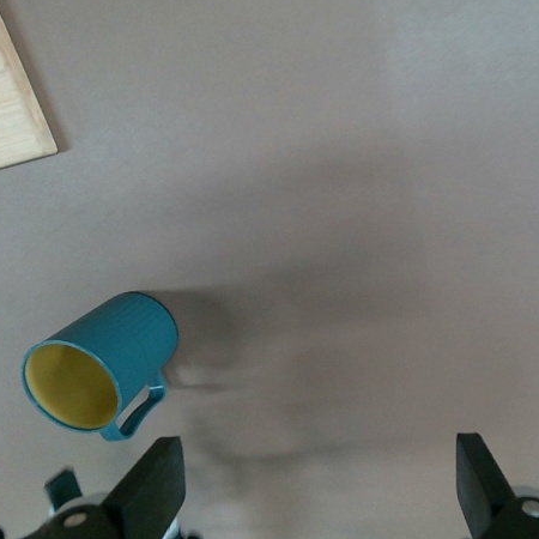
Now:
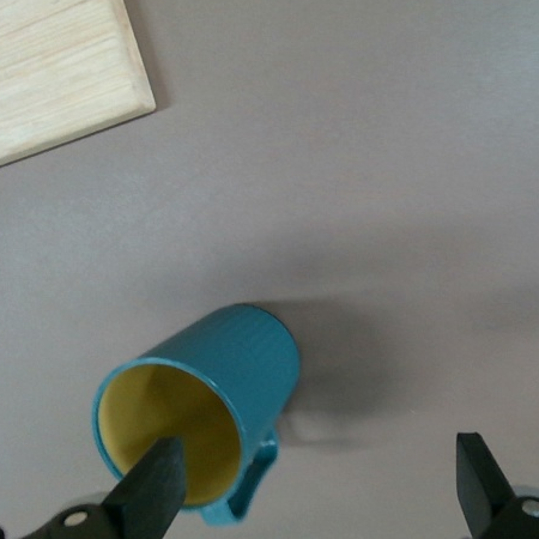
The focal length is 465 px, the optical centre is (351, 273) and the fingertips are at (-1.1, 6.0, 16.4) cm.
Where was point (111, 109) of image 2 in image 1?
[22, 154]
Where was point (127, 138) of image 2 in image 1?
[37, 171]
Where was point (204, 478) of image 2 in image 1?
[99, 413]
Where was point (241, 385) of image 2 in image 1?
[122, 359]
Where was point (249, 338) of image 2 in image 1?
[134, 322]
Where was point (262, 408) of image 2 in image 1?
[138, 372]
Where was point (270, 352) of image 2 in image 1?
[149, 331]
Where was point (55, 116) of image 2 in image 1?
out of view
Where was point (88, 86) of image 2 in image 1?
[2, 137]
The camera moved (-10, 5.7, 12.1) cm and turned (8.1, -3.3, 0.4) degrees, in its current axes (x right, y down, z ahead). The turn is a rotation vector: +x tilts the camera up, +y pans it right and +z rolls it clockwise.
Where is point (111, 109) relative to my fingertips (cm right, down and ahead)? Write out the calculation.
In image 1: (22, 154)
Lens distortion: small
Without the rotation = (22, 154) rotated by (-8.1, 3.3, -0.4) degrees = (67, 227)
Parallax in y = 227 − 109 = 118 px
Pixels from centre = 227 − 273 = -46 px
Depth = (focal length × move down − pixels from centre × move ahead) / parallax = (465 × 5.7 − (-46) × 12.1) / 118 = (2650.5 − (-556.6)) / 118 = 3207.1 / 118 = 27.2 cm
Right of the camera ≈ -14.2 cm
Down from the camera ≈ -9.7 cm
Offset = (right, down, depth) − fingertips = (-14.2, -9.7, 27.2) − (-1.1, 6.0, 16.4) = (-13.1, -15.7, 10.8) cm
Is that point where the fingertips would close? no
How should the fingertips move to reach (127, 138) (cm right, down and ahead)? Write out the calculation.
In image 1: (37, 171)
Lens distortion: small
Without the rotation = (37, 171) rotated by (-8.1, 3.3, -0.4) degrees = (80, 243)
Parallax in y = 243 − 138 = 105 px
Pixels from centre = 243 − 273 = -30 px
Depth = (focal length × move down − pixels from centre × move ahead) / parallax = (465 × 5.7 − (-30) × 12.1) / 105 = (2650.5 − (-363)) / 105 = 3013.5 / 105 = 28.7 cm
Right of the camera = (x − centre x) × depth / focal length = (127 − 351) × 28.7 / 465 = -13.8 cm
Down from the camera = (y − centre y) × depth / focal length = (138 − 273) × 28.7 / 465 = -8.3 cm
Offset = (right, down, depth) − fingertips = (-13.8, -8.3, 28.7) − (-1.1, 6.0, 16.4) = (-12.7, -14.3, 12.3) cm
Is that point where the fingertips would close? no
